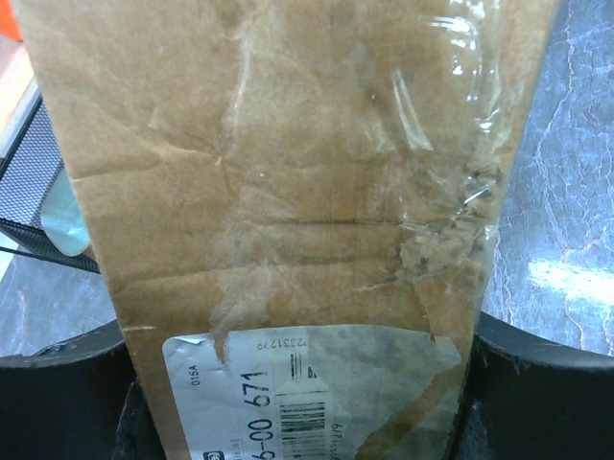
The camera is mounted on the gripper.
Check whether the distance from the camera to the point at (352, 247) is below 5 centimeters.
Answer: No.
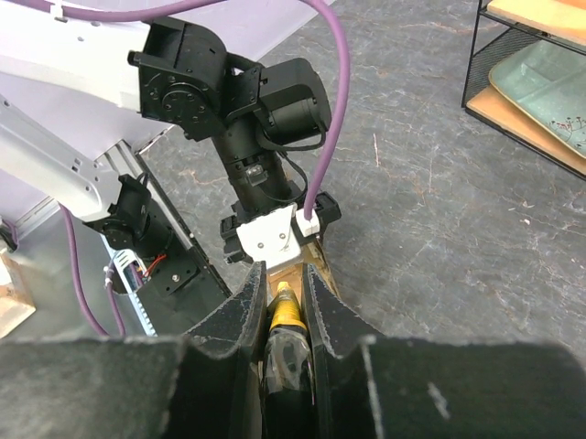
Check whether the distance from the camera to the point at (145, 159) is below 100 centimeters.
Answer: Yes.
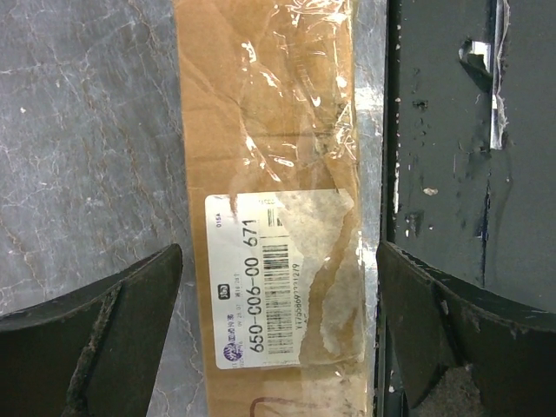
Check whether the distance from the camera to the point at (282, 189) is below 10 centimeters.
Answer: No.
